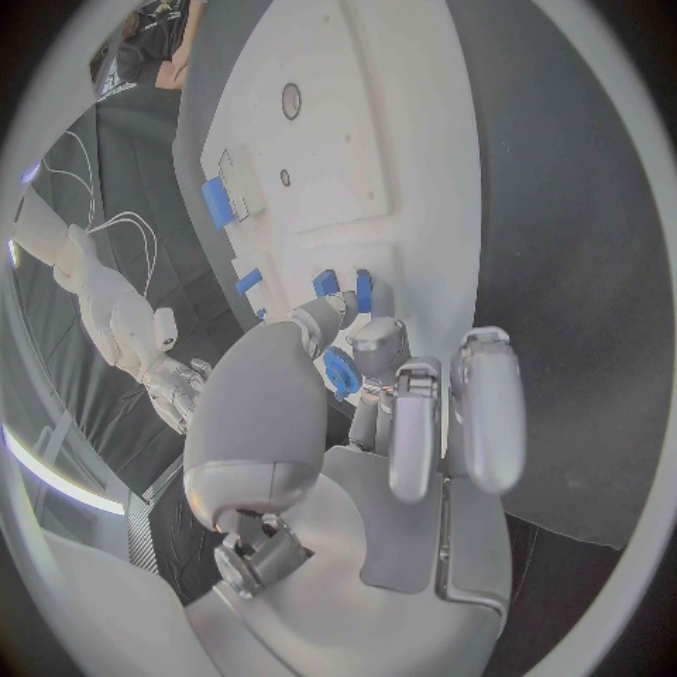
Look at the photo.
Camera distance of point column 364, row 277? Give it in mm.
Answer:
128
between point column 250, row 203 and point column 198, row 271 which is further from camera
Answer:
point column 198, row 271
How far away from the viewer does point column 364, row 182 sit? Give it in mm.
Answer:
95
Identify the one closer to the camera: point column 404, row 167 or point column 456, row 327.
Answer:
point column 404, row 167
Let me know whether point column 263, row 299 is farther from the camera than 700 millimetres. Return a boolean.
Answer:
false
Estimate how far point column 404, row 167 lies from point column 263, row 299 in the physical scene. Give it in mm.
Answer:
266
If I drew a straight line from point column 250, row 203 to point column 364, row 277, how long would it be? Give it in mm.
Answer:
145
Using depth, how far is point column 364, row 182 from point column 456, row 327? Give it in mm.
Answer:
92
